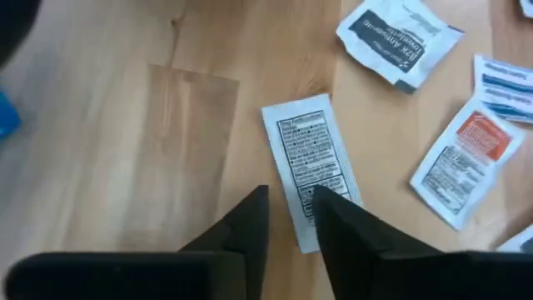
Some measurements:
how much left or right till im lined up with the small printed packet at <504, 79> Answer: Best guess: 114 mm right.
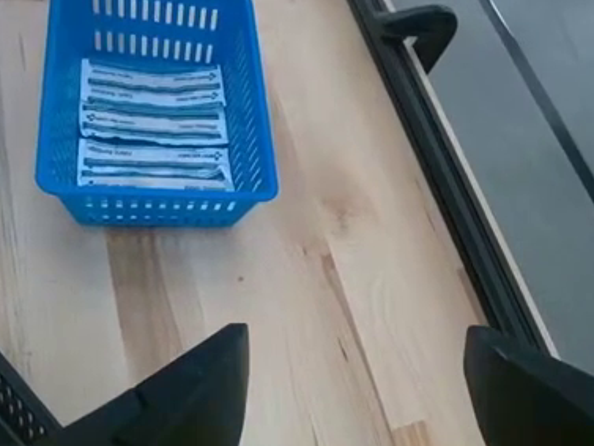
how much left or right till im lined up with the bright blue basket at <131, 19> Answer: Best guess: 123 mm left.
